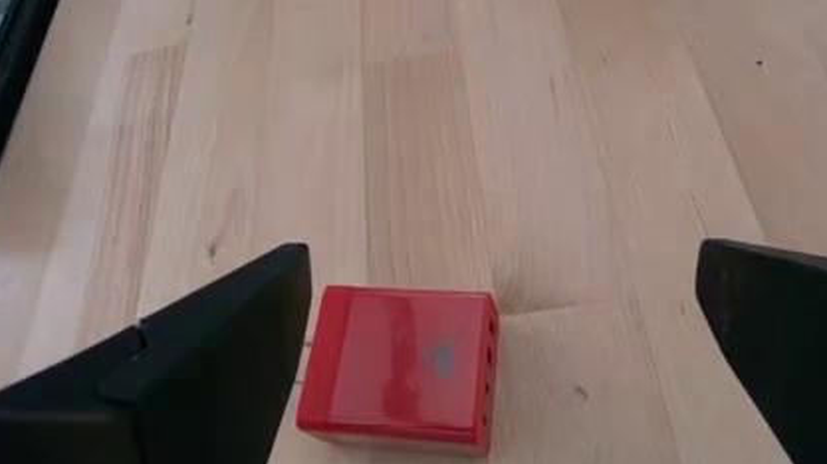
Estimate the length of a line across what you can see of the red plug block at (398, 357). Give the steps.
Real size ~ 4.5 cm
Edge pixels: (392, 445), (404, 290)
Size in pixels = sqrt((404 - 392)**2 + (445 - 290)**2) = 155 px
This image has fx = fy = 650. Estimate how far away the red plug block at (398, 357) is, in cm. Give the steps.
Depth = focal length * real size / size in pixels = 650 * 4.5 / 155 = 18.9 cm
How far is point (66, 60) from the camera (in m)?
0.348
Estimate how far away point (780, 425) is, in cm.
8.7
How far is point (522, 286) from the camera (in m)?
0.227
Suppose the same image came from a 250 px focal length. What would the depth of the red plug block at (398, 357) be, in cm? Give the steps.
Depth = focal length * real size / size in pixels = 250 * 4.5 / 155 = 7.3 cm
